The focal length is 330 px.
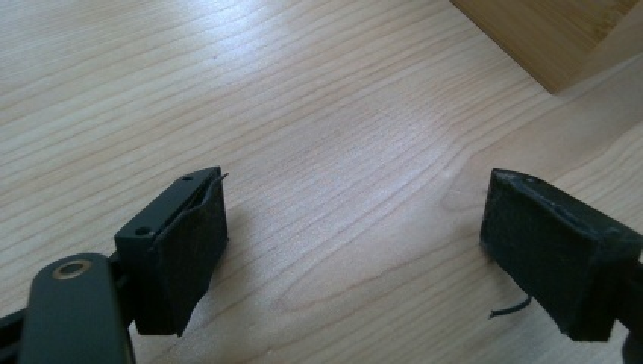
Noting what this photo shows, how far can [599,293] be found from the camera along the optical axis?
0.060 meters

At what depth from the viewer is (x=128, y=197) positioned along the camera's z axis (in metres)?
0.111

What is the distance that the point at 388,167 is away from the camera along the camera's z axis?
0.380ft

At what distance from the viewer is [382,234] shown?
0.345ft

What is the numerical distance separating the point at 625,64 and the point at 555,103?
40mm

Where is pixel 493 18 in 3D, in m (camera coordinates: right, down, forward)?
(0.074, -0.069, 0.138)

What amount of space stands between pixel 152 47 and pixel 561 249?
16.2 centimetres

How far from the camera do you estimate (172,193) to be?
0.242ft

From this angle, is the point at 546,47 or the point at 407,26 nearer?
the point at 546,47

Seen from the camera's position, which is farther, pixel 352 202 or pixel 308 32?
pixel 308 32

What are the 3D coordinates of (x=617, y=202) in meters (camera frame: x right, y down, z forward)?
(0.100, 0.007, 0.109)

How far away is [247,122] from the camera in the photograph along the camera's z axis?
125 millimetres

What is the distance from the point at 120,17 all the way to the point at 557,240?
0.188 meters

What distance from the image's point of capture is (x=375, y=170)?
4.55 inches

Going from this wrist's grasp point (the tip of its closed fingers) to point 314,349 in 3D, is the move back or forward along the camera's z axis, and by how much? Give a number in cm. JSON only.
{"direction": "back", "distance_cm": 2.2}

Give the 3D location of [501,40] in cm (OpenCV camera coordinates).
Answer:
(7.8, -6.1, 14.0)

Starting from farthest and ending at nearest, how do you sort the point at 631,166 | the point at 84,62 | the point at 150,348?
the point at 84,62 > the point at 631,166 > the point at 150,348

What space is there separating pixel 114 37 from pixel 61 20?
30mm

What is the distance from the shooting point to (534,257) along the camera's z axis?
0.072 meters

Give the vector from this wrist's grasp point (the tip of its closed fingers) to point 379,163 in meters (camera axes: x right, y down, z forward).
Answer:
(0.011, -0.013, 0.004)

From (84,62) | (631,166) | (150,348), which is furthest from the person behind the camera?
(84,62)

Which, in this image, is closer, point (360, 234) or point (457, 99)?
point (360, 234)

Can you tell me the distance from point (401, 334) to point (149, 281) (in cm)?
6.7

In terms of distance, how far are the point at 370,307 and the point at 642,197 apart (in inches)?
3.93

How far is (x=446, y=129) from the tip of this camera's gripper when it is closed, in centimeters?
4.6

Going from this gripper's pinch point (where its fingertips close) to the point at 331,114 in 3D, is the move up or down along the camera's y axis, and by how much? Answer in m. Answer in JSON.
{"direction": "up", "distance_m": 0.032}

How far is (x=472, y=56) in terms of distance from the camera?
14.0cm
